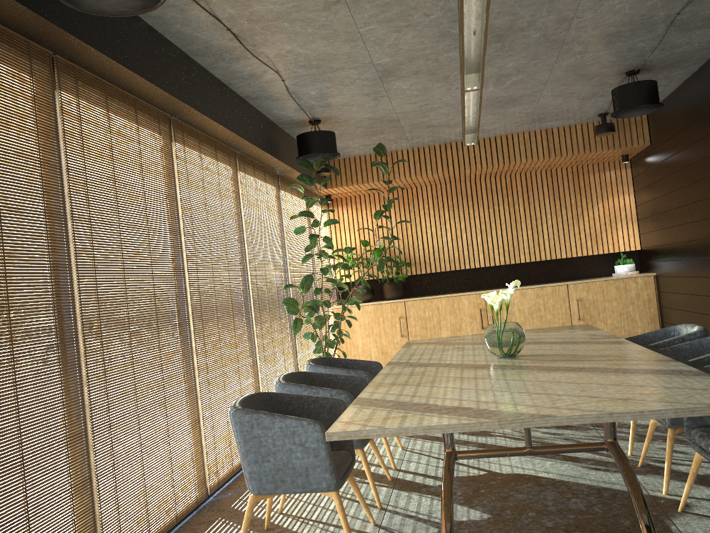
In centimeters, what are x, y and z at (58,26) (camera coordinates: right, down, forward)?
(-155, -125, 331)

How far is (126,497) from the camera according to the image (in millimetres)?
3866

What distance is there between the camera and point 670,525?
11.9ft

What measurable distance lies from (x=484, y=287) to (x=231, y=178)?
5.50m

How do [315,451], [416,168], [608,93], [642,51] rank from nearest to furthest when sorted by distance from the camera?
[315,451], [642,51], [608,93], [416,168]

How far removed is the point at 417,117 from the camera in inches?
301

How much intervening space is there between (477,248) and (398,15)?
6.29m

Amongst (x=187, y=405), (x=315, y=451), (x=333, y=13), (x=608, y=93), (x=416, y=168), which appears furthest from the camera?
(x=416, y=168)

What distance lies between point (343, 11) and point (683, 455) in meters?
4.16

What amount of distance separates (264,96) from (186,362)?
2783 millimetres

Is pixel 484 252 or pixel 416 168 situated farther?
pixel 484 252

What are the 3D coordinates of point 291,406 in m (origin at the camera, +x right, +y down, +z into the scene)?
(-0.42, 0.93, 4.18)

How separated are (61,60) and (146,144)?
98 centimetres

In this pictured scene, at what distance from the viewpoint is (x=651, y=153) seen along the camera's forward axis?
8.80m

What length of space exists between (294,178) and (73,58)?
189 inches

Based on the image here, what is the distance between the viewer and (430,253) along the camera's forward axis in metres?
10.4

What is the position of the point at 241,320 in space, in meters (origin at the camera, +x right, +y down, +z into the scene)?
(-1.10, 0.52, 6.12)

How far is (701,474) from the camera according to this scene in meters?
4.38

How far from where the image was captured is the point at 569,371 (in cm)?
368

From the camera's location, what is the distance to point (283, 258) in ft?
25.5

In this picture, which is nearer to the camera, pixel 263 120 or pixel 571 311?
pixel 263 120

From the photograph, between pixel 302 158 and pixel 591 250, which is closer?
pixel 302 158

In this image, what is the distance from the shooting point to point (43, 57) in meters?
3.56
